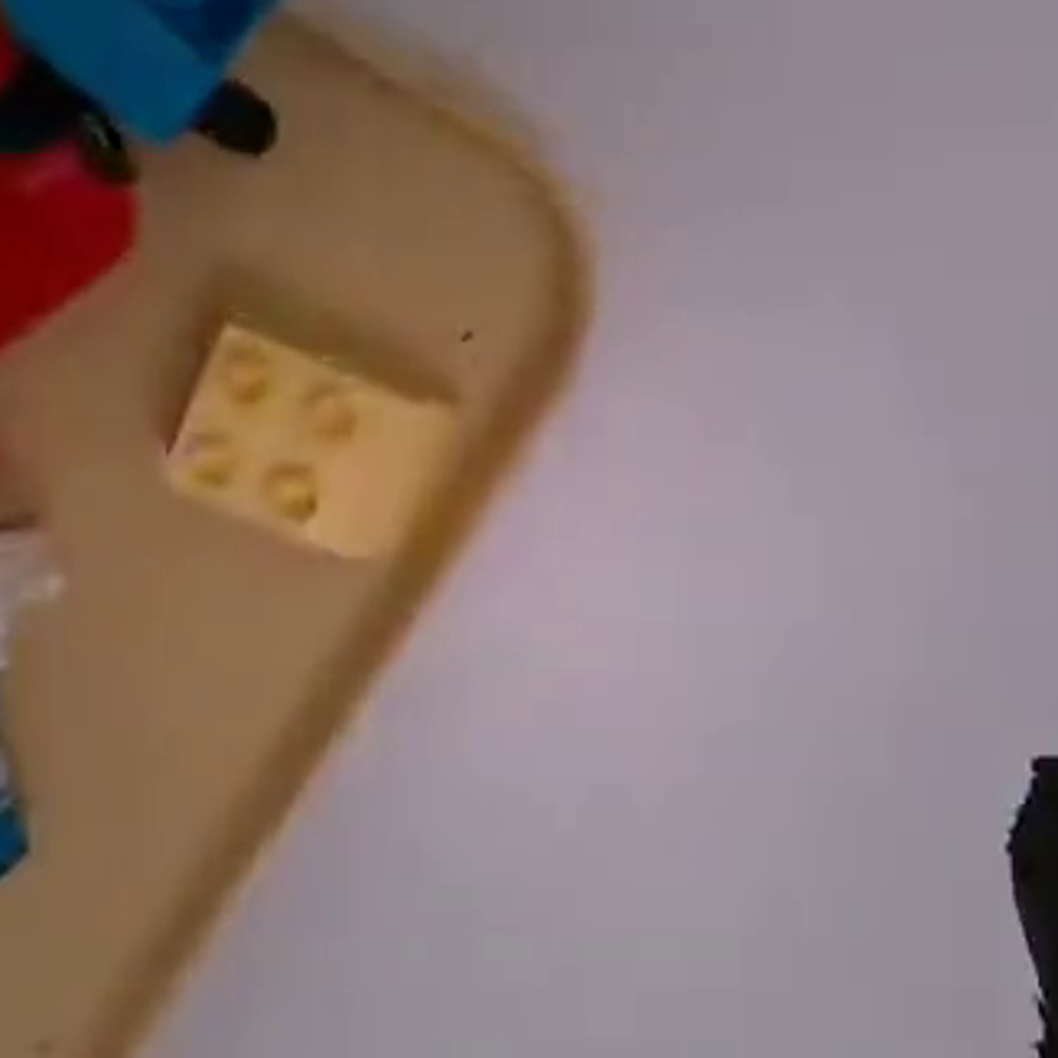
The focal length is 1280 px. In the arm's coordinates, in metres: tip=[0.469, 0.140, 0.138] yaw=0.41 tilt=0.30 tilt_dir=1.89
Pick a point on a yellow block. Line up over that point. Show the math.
Yellow block: at (297, 444)
Going straight down, the gripper lands at: (386, 450)
Error right in the image ≈ -0.016 m
Error up in the image ≈ 0.001 m
Image right, in the arm's axes = (cos(yaw), sin(yaw)) = (cos(0.41), sin(0.41)) = (0.917, 0.399)
Image up, in the arm's axes = (-sin(yaw), cos(yaw)) = (-0.399, 0.917)
Move = error right · image right + error up · image up = -0.016 · (0.917, 0.399) + 0.001 · (-0.399, 0.917) = (-0.015, -0.005) m
New position = tip + move = (0.469, 0.140) + (-0.015, -0.005) = (0.454, 0.135) m
Distance to move = √((-0.015)² + (-0.005)²) = 0.016 m
Lined up already (within 0.02 m)? 0.016 < 0.02, so yes
